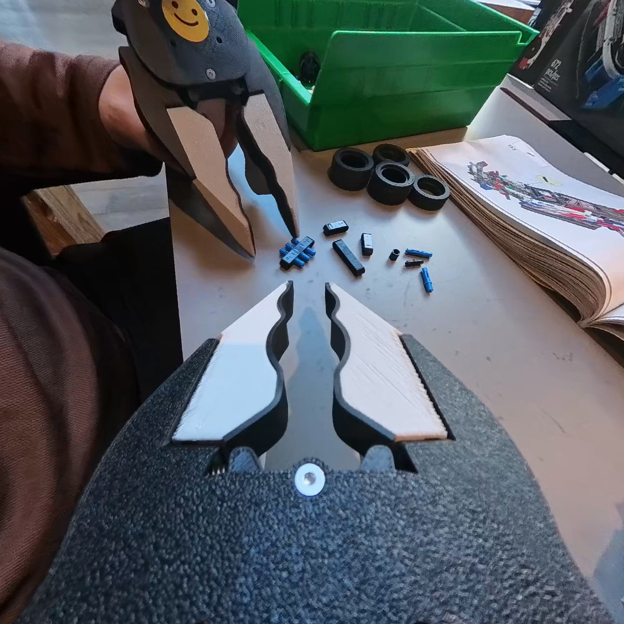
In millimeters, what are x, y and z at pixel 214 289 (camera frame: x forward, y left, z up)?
(197, 74, 17)

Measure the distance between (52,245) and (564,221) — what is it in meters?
1.041

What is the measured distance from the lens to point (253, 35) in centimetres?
31.8

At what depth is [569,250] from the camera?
0.216m

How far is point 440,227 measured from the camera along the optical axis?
0.267 m

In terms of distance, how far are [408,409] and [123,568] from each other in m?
0.064

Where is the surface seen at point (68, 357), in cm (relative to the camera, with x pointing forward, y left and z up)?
(17.3, 16.1, -3.0)

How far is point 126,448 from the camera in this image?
0.060 meters

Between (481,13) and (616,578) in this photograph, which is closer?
(616,578)

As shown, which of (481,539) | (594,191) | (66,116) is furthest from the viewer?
(594,191)

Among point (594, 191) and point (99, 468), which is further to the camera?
point (594, 191)

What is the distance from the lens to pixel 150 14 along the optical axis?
14.8 cm

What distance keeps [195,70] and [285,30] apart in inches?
11.65

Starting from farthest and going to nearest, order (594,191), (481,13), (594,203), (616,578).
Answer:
(481,13), (594,191), (594,203), (616,578)

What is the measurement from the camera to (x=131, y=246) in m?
0.318

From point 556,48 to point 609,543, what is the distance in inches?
28.46

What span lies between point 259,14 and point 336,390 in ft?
1.551

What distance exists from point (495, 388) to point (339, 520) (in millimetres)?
189

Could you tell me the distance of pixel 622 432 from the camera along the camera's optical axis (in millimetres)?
182

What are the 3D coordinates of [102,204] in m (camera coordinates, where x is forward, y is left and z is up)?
(1.106, 0.885, 0.452)

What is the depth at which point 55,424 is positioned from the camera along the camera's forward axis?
0.152 m

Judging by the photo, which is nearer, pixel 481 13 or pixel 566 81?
pixel 481 13

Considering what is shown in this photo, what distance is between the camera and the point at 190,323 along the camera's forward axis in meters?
0.182
